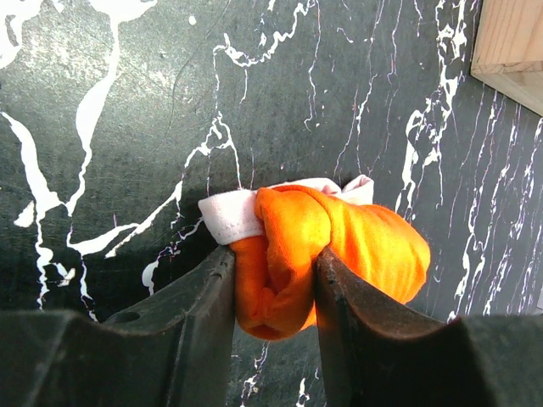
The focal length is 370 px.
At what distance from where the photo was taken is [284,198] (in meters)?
0.128

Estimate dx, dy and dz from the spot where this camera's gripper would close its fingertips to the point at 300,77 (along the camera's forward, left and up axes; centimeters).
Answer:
(1.7, -1.2, 7.6)

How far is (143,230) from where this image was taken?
13.2 cm

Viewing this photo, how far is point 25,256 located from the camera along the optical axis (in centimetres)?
11.0

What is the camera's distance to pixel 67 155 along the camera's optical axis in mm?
112

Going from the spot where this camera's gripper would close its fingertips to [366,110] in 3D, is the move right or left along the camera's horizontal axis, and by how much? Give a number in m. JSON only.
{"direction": "right", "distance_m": 0.052}

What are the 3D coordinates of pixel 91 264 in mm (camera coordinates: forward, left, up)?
(123, 60, -20)

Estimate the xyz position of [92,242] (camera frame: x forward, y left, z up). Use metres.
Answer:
(0.121, 0.059, -0.013)

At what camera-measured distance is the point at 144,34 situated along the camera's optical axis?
0.119m

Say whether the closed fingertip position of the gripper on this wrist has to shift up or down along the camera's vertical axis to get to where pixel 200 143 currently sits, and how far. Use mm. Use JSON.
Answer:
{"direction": "up", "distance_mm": 42}

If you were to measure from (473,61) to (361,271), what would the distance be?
22.3cm

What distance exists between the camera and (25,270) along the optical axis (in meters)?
0.110

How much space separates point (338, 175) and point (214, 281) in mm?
115

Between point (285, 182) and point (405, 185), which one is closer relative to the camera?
point (285, 182)

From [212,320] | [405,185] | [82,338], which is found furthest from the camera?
[405,185]

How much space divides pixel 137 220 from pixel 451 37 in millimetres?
239

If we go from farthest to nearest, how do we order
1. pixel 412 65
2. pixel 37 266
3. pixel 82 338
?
1. pixel 412 65
2. pixel 37 266
3. pixel 82 338

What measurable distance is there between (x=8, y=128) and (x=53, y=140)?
0.011 meters

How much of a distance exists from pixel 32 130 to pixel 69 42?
0.090 ft

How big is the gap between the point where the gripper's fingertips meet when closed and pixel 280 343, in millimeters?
71

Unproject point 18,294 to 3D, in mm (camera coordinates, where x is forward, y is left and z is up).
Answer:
(110, 76, -27)

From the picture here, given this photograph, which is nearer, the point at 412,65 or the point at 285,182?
the point at 285,182

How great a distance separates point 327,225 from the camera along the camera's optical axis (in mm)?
131

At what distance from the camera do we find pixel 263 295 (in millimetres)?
126

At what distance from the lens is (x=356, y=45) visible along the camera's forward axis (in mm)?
187

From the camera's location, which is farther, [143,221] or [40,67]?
[143,221]

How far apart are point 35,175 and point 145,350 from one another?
0.273 feet
